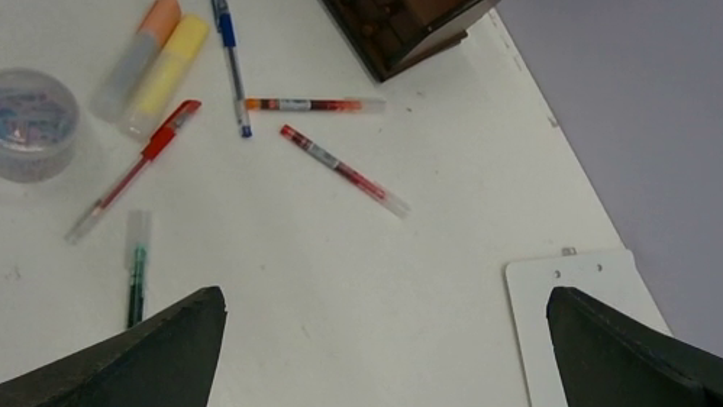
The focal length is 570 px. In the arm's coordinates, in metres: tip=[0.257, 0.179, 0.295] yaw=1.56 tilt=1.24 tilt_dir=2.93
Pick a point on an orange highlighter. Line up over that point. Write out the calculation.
Orange highlighter: pixel (110, 103)
Where the gripper would land: (160, 375)
Error right in the picture ≈ -0.061 m
Error up in the picture ≈ 0.194 m
Picture right, in the arm's axes = (cos(yaw), sin(yaw)) = (cos(1.56), sin(1.56)) = (0.011, 1.000)
Picture up, in the arm's axes = (-sin(yaw), cos(yaw)) = (-1.000, 0.011)
Move = error right × picture right + error up × picture up = -0.061 × (0.011, 1.000) + 0.194 × (-1.000, 0.011) = (-0.195, -0.059) m
Goal = tip + move = (0.257, 0.179) + (-0.195, -0.059) = (0.062, 0.120) m
Distance to move = √((-0.195)² + (-0.059)²) = 0.204 m
Lined up before the move (within 0.02 m)? 0.204 ≥ 0.02, so no
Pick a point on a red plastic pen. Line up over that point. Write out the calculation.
Red plastic pen: pixel (164, 135)
Where the gripper would land: (160, 375)
Error right in the picture ≈ -0.021 m
Error up in the picture ≈ 0.179 m
Picture right, in the arm's axes = (cos(yaw), sin(yaw)) = (cos(1.56), sin(1.56)) = (0.011, 1.000)
Picture up, in the arm's axes = (-sin(yaw), cos(yaw)) = (-1.000, 0.011)
Move = error right × picture right + error up × picture up = -0.021 × (0.011, 1.000) + 0.179 × (-1.000, 0.011) = (-0.179, -0.019) m
Goal = tip + move = (0.257, 0.179) + (-0.179, -0.019) = (0.078, 0.160) m
Distance to move = √((-0.179)² + (-0.019)²) = 0.180 m
Lined up before the move (within 0.02 m)? 0.180 ≥ 0.02, so no
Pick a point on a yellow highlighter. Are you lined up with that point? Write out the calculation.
Yellow highlighter: pixel (161, 81)
Where the gripper would land: (160, 375)
Error right in the picture ≈ -0.029 m
Error up in the picture ≈ 0.220 m
Picture right, in the arm's axes = (cos(yaw), sin(yaw)) = (cos(1.56), sin(1.56)) = (0.011, 1.000)
Picture up, in the arm's axes = (-sin(yaw), cos(yaw)) = (-1.000, 0.011)
Move = error right × picture right + error up × picture up = -0.029 × (0.011, 1.000) + 0.220 × (-1.000, 0.011) = (-0.220, -0.027) m
Goal = tip + move = (0.257, 0.179) + (-0.220, -0.027) = (0.037, 0.152) m
Distance to move = √((-0.220)² + (-0.027)²) = 0.222 m
Lined up (within 0.02 m)? 0.222 ≥ 0.02, so no
